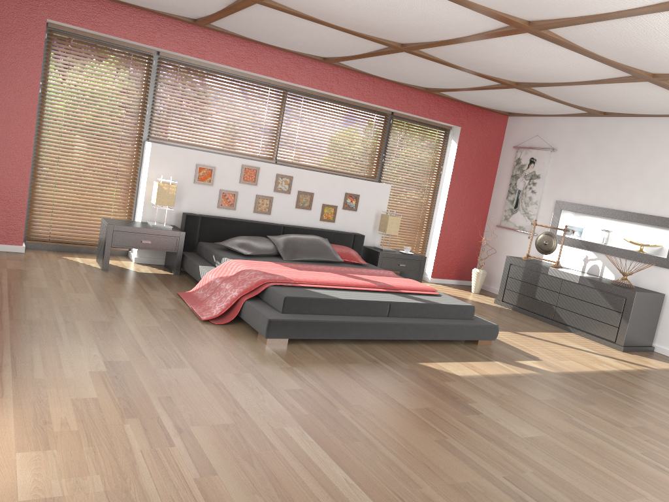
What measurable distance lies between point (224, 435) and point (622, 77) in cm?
417

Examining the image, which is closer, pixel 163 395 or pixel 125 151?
pixel 163 395

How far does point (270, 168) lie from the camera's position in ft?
20.7

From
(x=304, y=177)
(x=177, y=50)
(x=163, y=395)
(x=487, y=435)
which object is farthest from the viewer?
(x=304, y=177)

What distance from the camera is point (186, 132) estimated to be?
6051 millimetres

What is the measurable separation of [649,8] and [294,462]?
9.60 feet

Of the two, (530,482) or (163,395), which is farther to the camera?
(163,395)

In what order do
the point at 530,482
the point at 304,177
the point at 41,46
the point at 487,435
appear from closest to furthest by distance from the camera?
the point at 530,482, the point at 487,435, the point at 41,46, the point at 304,177

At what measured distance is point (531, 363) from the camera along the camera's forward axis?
465 cm

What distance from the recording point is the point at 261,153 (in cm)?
649

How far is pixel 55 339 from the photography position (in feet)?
10.9

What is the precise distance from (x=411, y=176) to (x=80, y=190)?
13.3 feet

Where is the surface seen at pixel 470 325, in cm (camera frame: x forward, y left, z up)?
(482, -113, -62)

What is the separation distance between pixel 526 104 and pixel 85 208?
477cm

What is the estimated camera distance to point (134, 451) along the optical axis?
2290mm

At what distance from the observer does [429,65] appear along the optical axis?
17.8ft

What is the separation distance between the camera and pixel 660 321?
596cm

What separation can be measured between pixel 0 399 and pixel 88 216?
11.5 feet

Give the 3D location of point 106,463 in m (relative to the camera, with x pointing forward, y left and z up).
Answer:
(2.17, 0.86, -0.80)

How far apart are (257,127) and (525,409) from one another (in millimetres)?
4204

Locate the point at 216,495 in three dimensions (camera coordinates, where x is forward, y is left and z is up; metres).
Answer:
(2.09, 0.43, -0.88)

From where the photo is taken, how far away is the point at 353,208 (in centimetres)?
692

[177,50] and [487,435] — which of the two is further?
[177,50]
